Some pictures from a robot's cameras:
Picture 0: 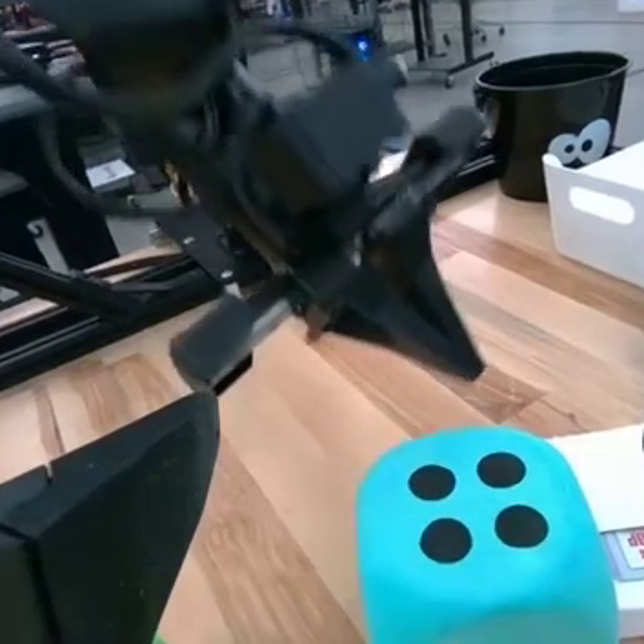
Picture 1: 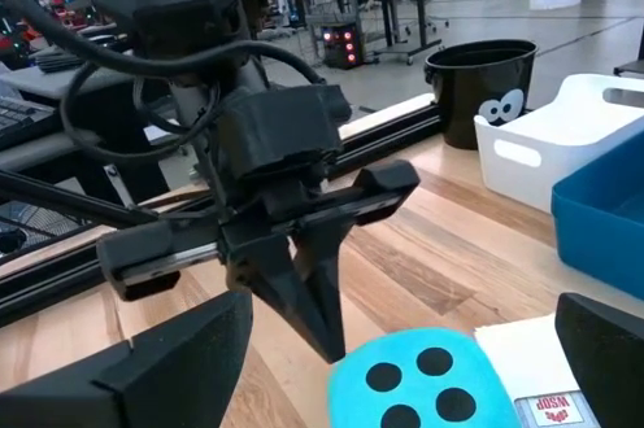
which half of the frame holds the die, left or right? right
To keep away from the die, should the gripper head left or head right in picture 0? left
